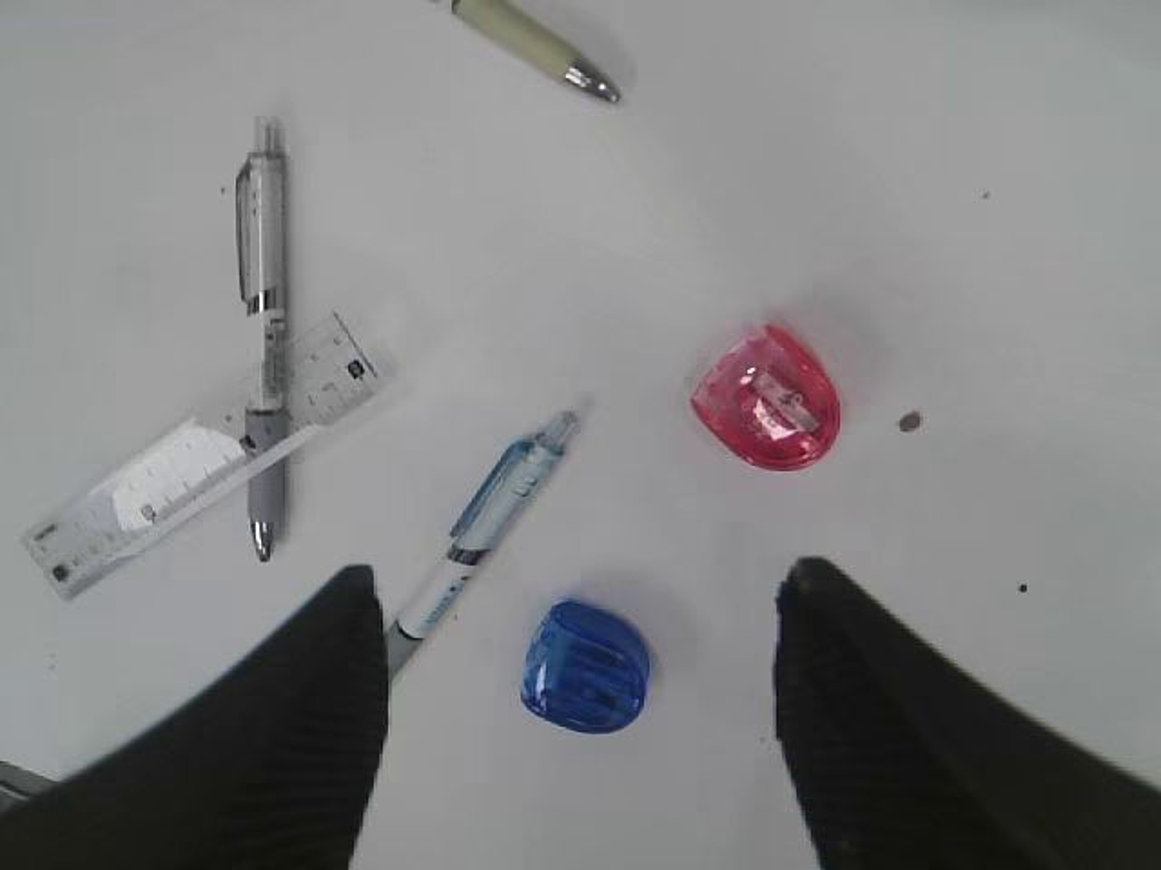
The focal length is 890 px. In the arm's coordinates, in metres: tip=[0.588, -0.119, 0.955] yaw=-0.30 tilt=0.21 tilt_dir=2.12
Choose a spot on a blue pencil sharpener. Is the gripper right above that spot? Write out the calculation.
Blue pencil sharpener: pixel (586, 666)
Where the gripper would land: (650, 330)
Error right in the image ≈ -0.017 m
Error up in the image ≈ -0.106 m
Image right, in the arm's axes = (cos(yaw), sin(yaw)) = (cos(-0.30), sin(-0.30)) = (0.955, -0.296)
Image up, in the arm's axes = (-sin(yaw), cos(yaw)) = (0.296, 0.955)
Move = error right × image right + error up × image up = -0.017 × (0.955, -0.296) + (-0.106) × (0.296, 0.955) = (-0.048, -0.096) m
Target = tip + move = (0.588, -0.119) + (-0.048, -0.096) = (0.540, -0.215) m
Distance to move = √((-0.048)² + (-0.096)²) = 0.107 m
Lined up (within 0.02 m)? 0.107 ≥ 0.02, so no
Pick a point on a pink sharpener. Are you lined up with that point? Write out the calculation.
Pink sharpener: pixel (768, 399)
Where the gripper would land: (650, 330)
Error right in the image ≈ 0.036 m
Error up in the image ≈ -0.016 m
Image right, in the arm's axes = (cos(yaw), sin(yaw)) = (cos(-0.30), sin(-0.30)) = (0.955, -0.296)
Image up, in the arm's axes = (-sin(yaw), cos(yaw)) = (0.296, 0.955)
Move = error right × image right + error up × image up = 0.036 × (0.955, -0.296) + (-0.016) × (0.296, 0.955) = (0.030, -0.026) m
Target = tip + move = (0.588, -0.119) + (0.030, -0.026) = (0.618, -0.145) m
Distance to move = √(0.030² + (-0.026)²) = 0.040 m
Lined up (within 0.02 m)? 0.040 ≥ 0.02, so no
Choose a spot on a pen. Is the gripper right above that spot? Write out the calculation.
Pen: pixel (530, 461)
Where the gripper would land: (650, 330)
Error right in the image ≈ -0.038 m
Error up in the image ≈ -0.041 m
Image right, in the arm's axes = (cos(yaw), sin(yaw)) = (cos(-0.30), sin(-0.30)) = (0.955, -0.296)
Image up, in the arm's axes = (-sin(yaw), cos(yaw)) = (0.296, 0.955)
Move = error right × image right + error up × image up = -0.038 × (0.955, -0.296) + (-0.041) × (0.296, 0.955) = (-0.048, -0.028) m
Target = tip + move = (0.588, -0.119) + (-0.048, -0.028) = (0.540, -0.147) m
Distance to move = √((-0.048)² + (-0.028)²) = 0.056 m
Lined up (within 0.02 m)? 0.056 ≥ 0.02, so no
